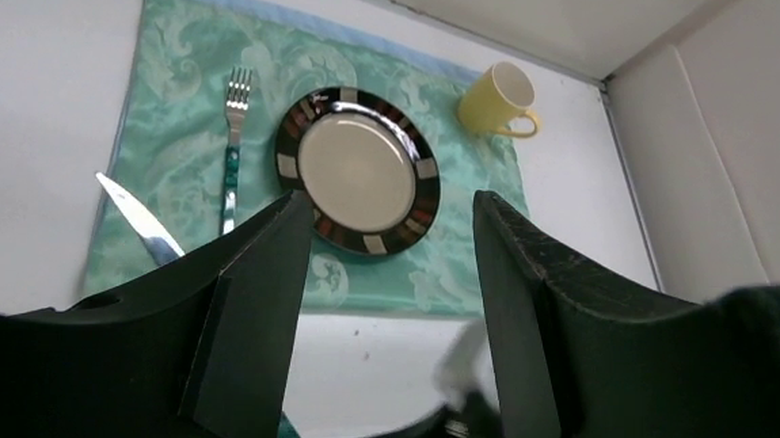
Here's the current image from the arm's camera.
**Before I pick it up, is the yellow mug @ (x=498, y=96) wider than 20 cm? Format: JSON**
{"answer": false}

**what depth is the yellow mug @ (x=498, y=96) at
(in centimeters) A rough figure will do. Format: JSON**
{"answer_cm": 73}

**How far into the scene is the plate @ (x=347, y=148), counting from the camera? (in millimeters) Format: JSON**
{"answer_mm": 658}

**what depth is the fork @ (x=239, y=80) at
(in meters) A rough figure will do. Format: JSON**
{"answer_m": 0.62}

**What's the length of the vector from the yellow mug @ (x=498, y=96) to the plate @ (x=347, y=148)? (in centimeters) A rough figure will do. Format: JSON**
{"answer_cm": 22}

